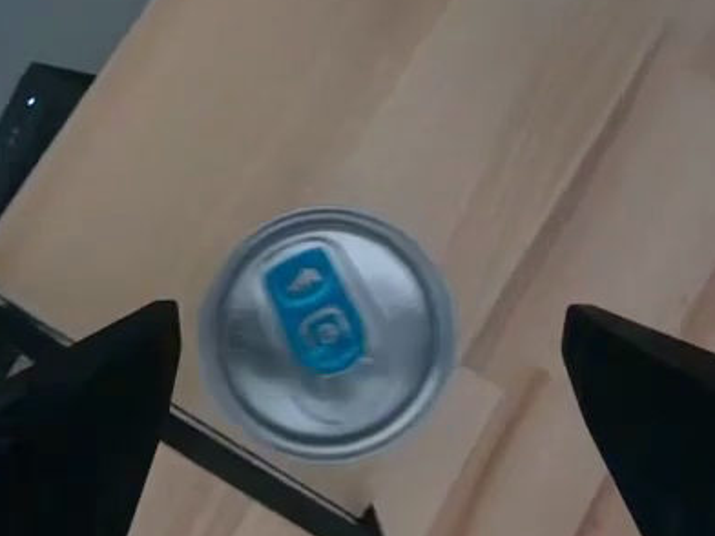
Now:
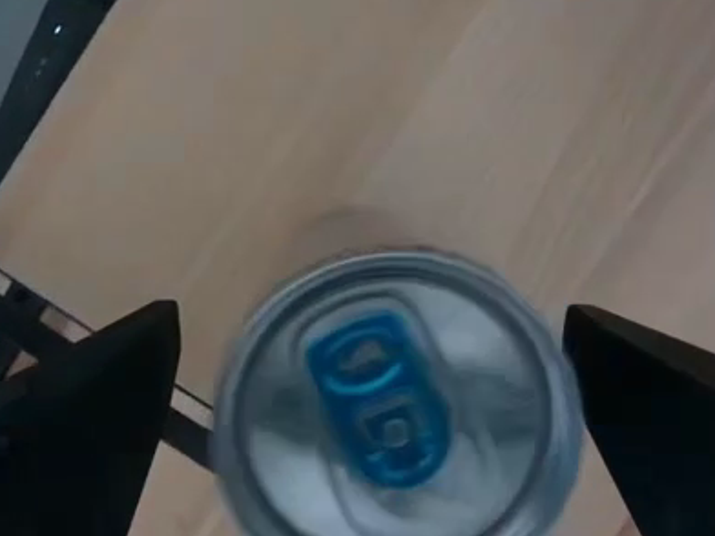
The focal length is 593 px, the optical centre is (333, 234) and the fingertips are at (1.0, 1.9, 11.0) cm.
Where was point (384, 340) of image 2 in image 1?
[317, 268]
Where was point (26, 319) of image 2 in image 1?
[25, 328]
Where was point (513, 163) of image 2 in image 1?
[433, 189]
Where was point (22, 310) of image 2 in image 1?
[16, 324]
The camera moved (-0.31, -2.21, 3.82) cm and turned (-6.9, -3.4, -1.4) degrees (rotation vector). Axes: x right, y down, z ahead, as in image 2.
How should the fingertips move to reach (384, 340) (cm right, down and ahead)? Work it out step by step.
Match in image 1: (317, 268)
Lens distortion: small
Corrected for the turn = (317, 268) rotated by (6.9, 3.4, 1.4) degrees = (352, 197)
Disparity in y = 197 - 340 = -143 px
Pixels from centre = 197 - 234 = -37 px
Depth = (focal length * move down - pixels from centre * move ahead) / disparity = (593 * (-2.21) - (-37) * 3.82) / (-143) = (-1310.53 - (-141.34)) / (-143) = -1169.19 / (-143) = 8.2 cm
Right of the camera = (x - centre x) * depth / focal length = (384 - 333) * 8.2 / 593 = 0.7 cm
Down from the camera = (y - centre y) * depth / focal length = (340 - 234) * 8.2 / 593 = 1.5 cm
From the fingertips = (right, down, depth) - fingertips = (0.7, 1.5, 8.2) - (1.0, 1.9, 11.0) = (-0.3, -0.4, -2.8) cm
Would the fingertips close on that exact spot? maybe
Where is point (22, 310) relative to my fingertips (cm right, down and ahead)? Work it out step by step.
Match in image 1: (16, 324)
Lens distortion: small
Corrected for the turn = (16, 324) rotated by (6.9, 3.4, 1.4) degrees = (62, 243)
Disparity in y = 243 - 310 = -67 px
Pixels from centre = 243 - 234 = 9 px
Depth = (focal length * move down - pixels from centre * move ahead) / disparity = (593 * (-2.21) - 9 * 3.82) / (-67) = (-1310.53 - 34.38) / (-67) = -1344.91 / (-67) = 20.1 cm
Right of the camera = (x - centre x) * depth / focal length = (22 - 333) * 20.1 / 593 = -10.5 cm
Down from the camera = (y - centre y) * depth / focal length = (310 - 234) * 20.1 / 593 = 2.6 cm
From the fingertips = (right, down, depth) - fingertips = (-10.5, 2.6, 20.1) - (1.0, 1.9, 11.0) = (-11.5, 0.7, 9.1) cm
Would the fingertips close on that exact spot? no
